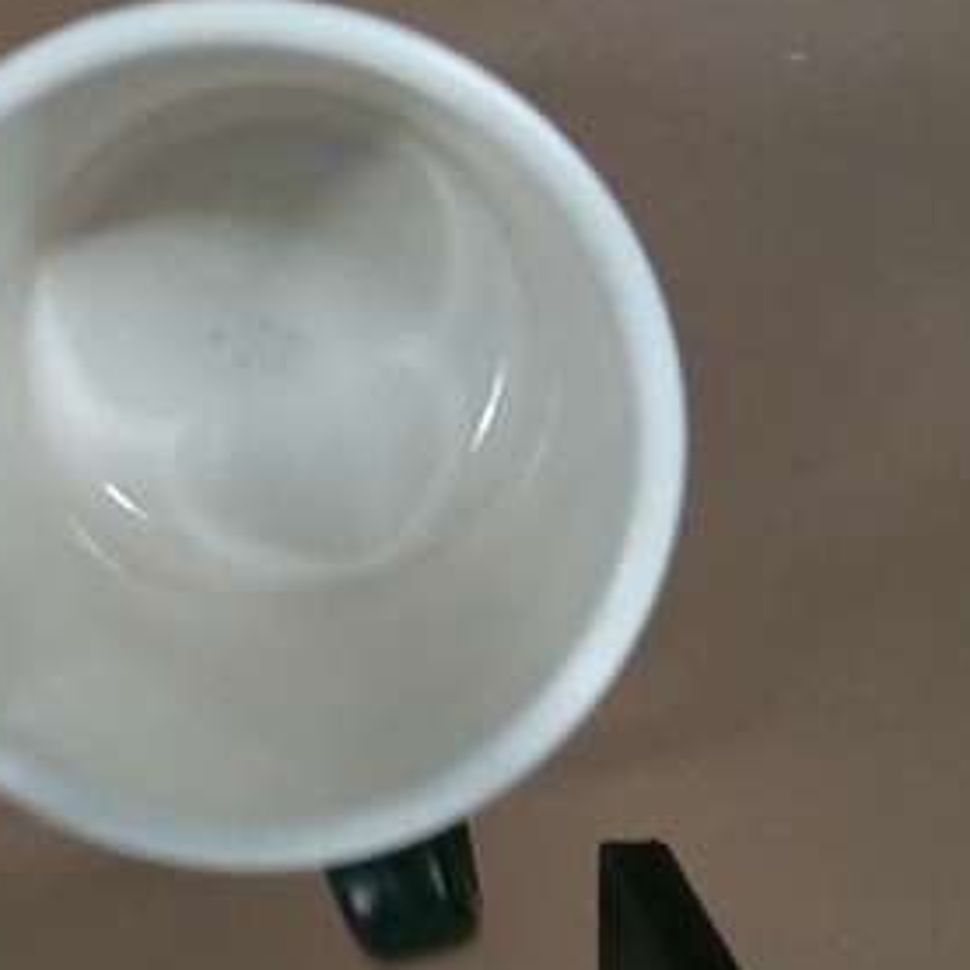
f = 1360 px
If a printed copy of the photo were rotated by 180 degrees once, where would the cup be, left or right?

Right.

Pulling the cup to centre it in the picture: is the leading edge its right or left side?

Right.

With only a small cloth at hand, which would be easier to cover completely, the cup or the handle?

The handle.

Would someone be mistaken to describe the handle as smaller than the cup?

No.

